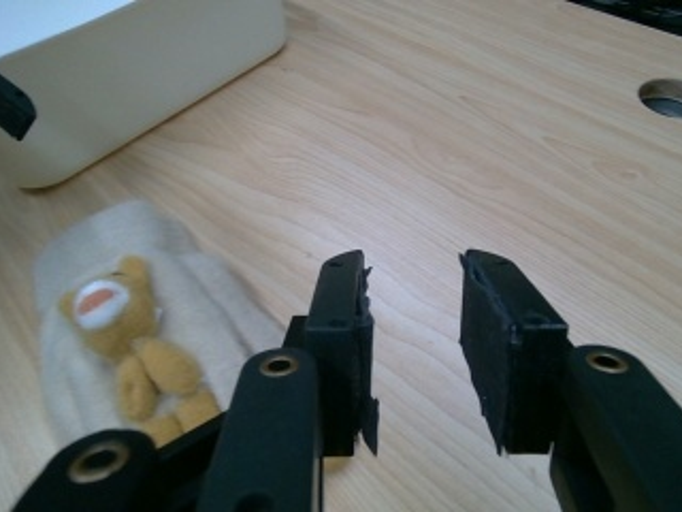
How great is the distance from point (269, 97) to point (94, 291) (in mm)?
236

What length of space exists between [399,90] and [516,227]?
6.32 inches

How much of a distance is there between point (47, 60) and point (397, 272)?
0.250 m

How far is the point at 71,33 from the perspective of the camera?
0.294 metres

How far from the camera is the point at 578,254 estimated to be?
0.259m

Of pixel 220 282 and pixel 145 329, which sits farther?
pixel 220 282

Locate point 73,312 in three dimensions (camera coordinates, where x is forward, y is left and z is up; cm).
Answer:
(20.2, 11.2, -2.4)

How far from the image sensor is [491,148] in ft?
1.047

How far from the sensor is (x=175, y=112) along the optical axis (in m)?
0.379

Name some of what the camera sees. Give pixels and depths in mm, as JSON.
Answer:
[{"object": "teddy bear", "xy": [135, 321], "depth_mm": 206}, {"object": "bin wall", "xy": [116, 65], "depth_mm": 325}]

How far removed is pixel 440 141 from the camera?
328 mm

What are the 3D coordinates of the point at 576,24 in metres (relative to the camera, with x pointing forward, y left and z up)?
(0.402, -0.213, 0.209)

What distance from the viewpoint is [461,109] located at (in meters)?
0.347

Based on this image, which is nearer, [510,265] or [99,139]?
[510,265]

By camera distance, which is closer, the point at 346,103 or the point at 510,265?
the point at 510,265

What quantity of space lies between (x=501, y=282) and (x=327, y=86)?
33.5cm

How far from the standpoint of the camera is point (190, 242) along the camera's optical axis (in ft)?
0.944

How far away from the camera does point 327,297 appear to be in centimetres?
8.6
